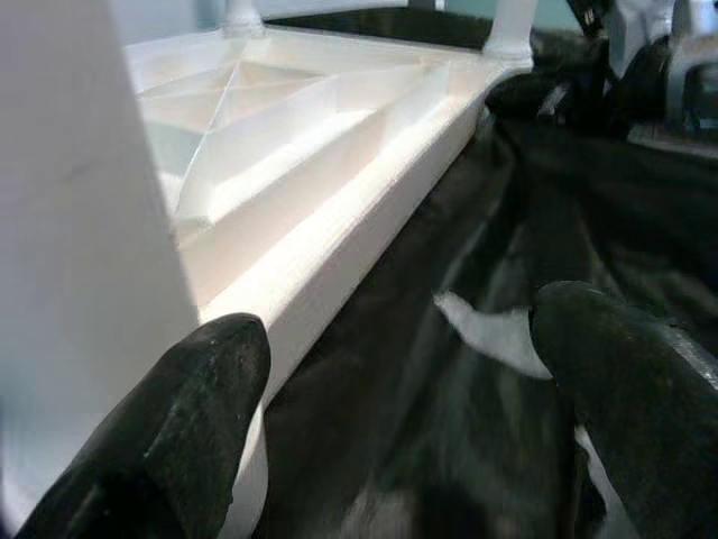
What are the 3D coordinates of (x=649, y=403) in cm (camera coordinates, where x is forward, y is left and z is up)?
(6.7, -4.2, -2.0)

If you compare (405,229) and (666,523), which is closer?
(666,523)

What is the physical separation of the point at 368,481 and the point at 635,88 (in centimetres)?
32.5

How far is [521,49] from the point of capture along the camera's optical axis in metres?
0.383

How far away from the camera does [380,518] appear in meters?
0.133

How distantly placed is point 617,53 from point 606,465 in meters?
0.337

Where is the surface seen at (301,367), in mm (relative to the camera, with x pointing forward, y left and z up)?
(176, 24, -38)

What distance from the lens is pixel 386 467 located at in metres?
0.146

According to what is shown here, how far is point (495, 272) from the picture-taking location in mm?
231

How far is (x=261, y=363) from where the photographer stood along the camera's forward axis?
0.093 m

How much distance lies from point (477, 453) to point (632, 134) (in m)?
0.296

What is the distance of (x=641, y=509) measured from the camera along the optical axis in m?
0.066

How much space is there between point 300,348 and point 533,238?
6.11 inches

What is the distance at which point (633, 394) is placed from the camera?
2.76 inches

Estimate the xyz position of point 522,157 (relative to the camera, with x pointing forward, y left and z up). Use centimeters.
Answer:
(32.9, -11.5, 8.0)

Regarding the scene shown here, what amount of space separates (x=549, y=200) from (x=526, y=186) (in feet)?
0.060

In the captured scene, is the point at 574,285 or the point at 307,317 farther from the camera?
the point at 307,317

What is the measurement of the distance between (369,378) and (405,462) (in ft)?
0.115

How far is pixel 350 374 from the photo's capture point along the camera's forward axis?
6.87 inches

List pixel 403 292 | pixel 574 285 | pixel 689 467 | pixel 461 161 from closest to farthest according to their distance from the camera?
pixel 689 467 < pixel 574 285 < pixel 403 292 < pixel 461 161

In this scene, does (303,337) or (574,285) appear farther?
(303,337)

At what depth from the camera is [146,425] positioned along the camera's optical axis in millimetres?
61

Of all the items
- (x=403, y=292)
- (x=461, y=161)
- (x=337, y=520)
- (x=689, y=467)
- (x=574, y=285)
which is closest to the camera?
(x=689, y=467)
